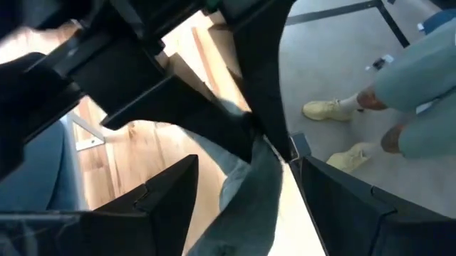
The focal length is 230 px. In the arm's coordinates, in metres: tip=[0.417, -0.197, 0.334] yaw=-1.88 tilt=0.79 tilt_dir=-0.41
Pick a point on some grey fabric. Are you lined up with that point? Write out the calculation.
Grey fabric: at (249, 199)
Going straight down, the gripper lands at: (250, 170)
Gap right in the image ≈ -0.001 m
Gap up in the image ≈ -0.014 m
Image right, in the arm's axes = (cos(yaw), sin(yaw)) = (cos(-1.88), sin(-1.88)) = (-0.304, -0.953)
Image up, in the arm's axes = (-sin(yaw), cos(yaw)) = (0.953, -0.304)
Move = gap right × image right + gap up × image up = -0.001 × (-0.304, -0.953) + (-0.014) × (0.953, -0.304) = (-0.013, 0.005) m
Target = tip + move = (0.417, -0.197) + (-0.013, 0.005) = (0.404, -0.192) m
Length of the move = √((-0.013)² + 0.005²) = 0.014 m
Lined up (within 0.02 m)? 0.014 < 0.02, so yes
